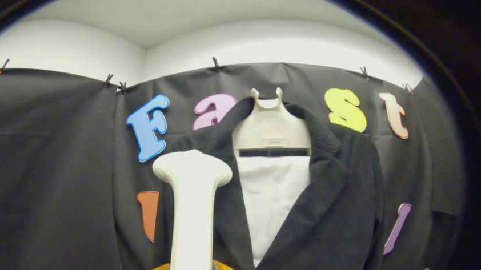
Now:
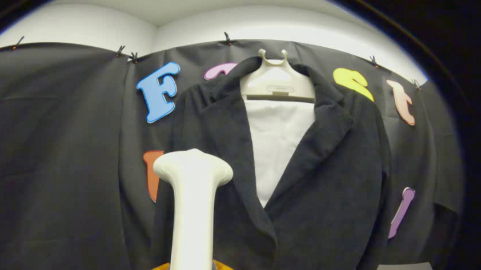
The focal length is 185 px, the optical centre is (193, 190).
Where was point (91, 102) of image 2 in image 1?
[81, 139]
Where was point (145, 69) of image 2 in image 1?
[134, 102]
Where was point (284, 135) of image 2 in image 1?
[277, 197]
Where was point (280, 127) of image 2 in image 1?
[273, 189]
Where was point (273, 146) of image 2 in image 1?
[266, 209]
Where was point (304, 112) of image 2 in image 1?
[298, 170]
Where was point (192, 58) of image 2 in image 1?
[181, 89]
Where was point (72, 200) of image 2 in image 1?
[69, 240]
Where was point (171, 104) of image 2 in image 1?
[162, 142]
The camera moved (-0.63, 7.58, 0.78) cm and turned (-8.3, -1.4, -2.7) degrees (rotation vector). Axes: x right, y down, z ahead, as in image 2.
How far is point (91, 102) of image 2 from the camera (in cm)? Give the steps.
Match in image 1: (81, 139)
Lens distortion: too large to triangulate
Depth by eye ≈ 64.9 cm
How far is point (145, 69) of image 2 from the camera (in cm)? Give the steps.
Match in image 1: (134, 102)
Lens distortion: too large to triangulate
Depth by eye ≈ 76.8 cm
